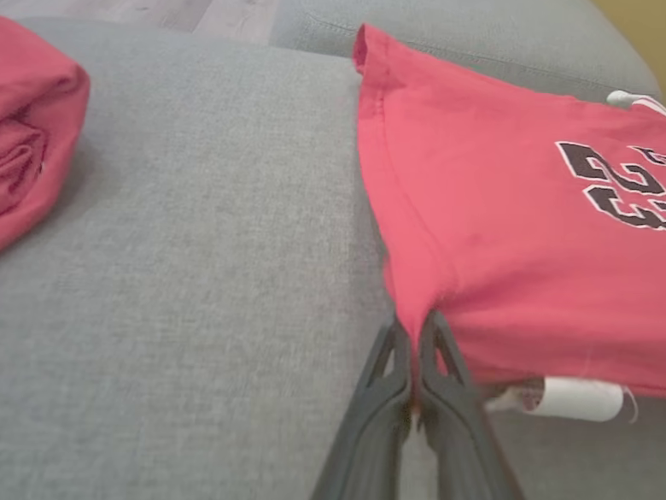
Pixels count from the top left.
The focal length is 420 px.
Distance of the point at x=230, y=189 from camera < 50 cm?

yes

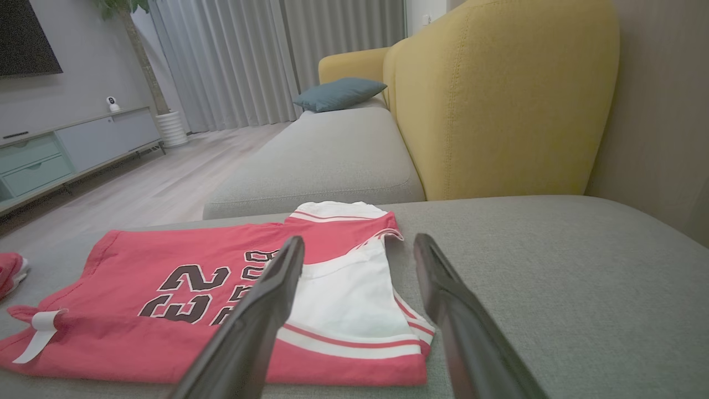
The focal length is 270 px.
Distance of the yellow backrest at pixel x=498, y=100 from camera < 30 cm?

no

